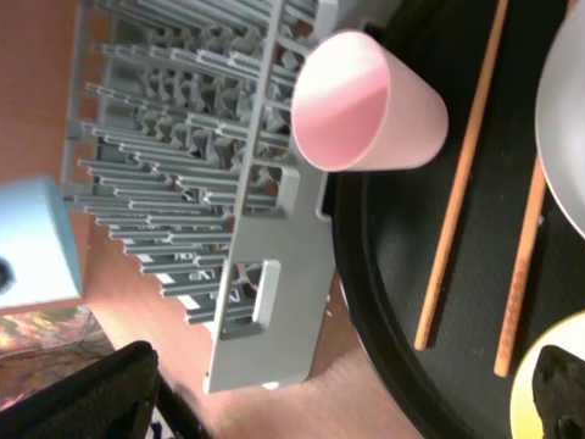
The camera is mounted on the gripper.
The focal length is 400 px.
Should someone who says the chopstick at [489, 60] appears right of the gripper in the wrist camera view be corrected?
no
Where should a robot be, right or left of the chopstick at [489, 60], to pull it away from the side edge of the picture it's nearest?
left
